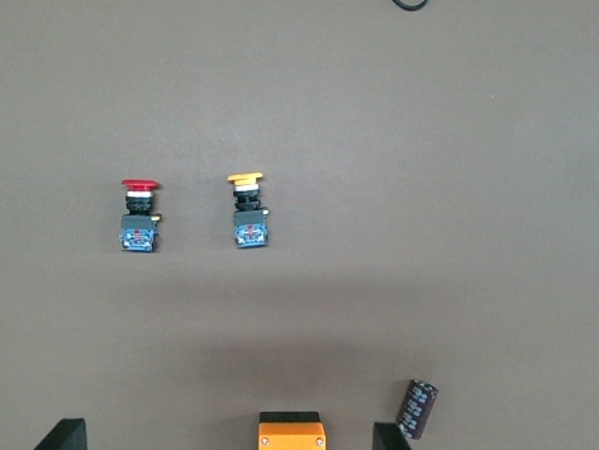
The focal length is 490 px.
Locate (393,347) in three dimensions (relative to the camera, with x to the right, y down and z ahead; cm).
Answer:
(11.0, 14.6, 57.9)

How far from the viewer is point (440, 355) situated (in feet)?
1.915

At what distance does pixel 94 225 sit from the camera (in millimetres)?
547

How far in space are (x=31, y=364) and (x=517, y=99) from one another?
640 mm

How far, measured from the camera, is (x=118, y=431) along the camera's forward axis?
0.559m

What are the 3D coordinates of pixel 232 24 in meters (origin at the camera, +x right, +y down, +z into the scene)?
(-0.075, -0.220, 0.549)

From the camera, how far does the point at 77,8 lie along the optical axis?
53.5 centimetres

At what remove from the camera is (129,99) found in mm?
543

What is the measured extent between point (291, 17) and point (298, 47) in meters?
0.033

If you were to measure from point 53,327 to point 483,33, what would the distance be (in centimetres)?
59.3

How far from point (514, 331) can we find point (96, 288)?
49.4 cm

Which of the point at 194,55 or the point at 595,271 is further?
the point at 595,271

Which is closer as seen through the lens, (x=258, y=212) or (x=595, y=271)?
(x=258, y=212)

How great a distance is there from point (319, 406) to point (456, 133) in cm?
35.3

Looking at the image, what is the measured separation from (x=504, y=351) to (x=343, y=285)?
0.209m

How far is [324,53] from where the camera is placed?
558 millimetres

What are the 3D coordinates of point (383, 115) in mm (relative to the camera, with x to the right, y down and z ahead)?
(93, -121, 566)

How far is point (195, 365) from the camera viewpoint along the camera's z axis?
1.845 ft

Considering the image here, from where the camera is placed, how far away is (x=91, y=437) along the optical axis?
1.825 feet

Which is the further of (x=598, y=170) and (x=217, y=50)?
(x=598, y=170)

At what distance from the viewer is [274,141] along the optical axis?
0.558 metres
